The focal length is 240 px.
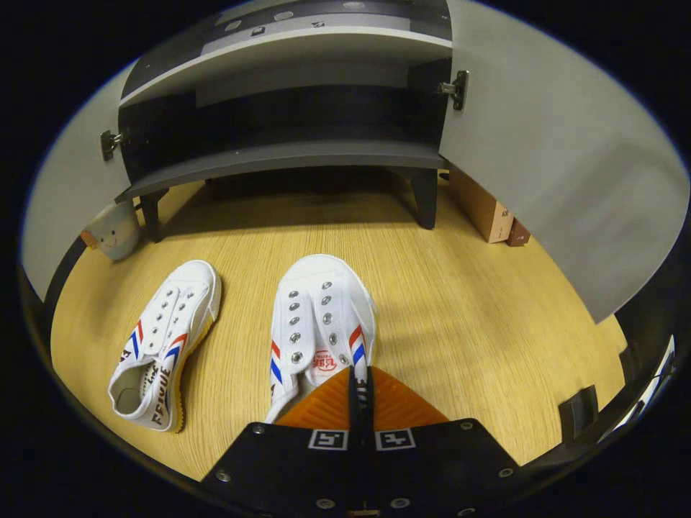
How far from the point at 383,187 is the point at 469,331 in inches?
13.06

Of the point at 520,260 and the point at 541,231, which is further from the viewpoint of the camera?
the point at 520,260

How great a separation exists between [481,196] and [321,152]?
0.245m

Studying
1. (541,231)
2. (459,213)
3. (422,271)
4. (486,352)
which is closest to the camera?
(541,231)

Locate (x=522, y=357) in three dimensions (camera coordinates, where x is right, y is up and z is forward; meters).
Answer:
(0.181, -0.115, 0.164)

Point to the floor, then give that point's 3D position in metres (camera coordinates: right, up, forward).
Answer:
[472,324], at (0.130, -0.076, 0.202)

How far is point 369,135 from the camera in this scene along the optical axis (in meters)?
0.301

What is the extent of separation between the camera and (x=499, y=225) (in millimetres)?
279

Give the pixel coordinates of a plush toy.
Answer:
(112, 230)

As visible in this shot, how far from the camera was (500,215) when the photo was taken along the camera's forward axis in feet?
0.877

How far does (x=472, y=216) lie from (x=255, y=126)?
511 mm

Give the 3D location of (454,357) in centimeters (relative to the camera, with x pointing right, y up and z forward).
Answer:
(9.9, -10.3, 17.6)

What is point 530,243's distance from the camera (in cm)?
30.2

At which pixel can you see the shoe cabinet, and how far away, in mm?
(286, 155), 226 mm

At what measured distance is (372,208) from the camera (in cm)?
36.2

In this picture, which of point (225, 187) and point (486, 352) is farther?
point (225, 187)

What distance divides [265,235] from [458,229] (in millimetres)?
288

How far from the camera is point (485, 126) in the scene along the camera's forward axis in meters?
0.141

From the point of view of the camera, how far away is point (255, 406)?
0.467 feet

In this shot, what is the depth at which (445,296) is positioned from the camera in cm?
23.1
